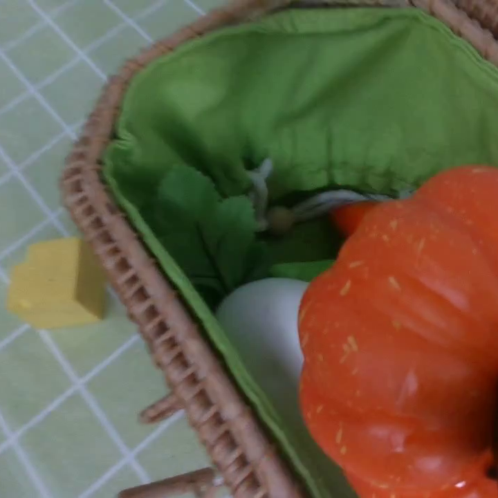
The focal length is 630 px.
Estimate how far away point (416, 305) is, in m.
0.110
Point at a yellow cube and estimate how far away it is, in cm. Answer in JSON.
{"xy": [56, 288], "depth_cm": 32.8}
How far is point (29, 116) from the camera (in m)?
0.439
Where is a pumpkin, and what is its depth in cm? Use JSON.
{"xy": [403, 305], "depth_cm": 11.1}
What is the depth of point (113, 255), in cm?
22.9
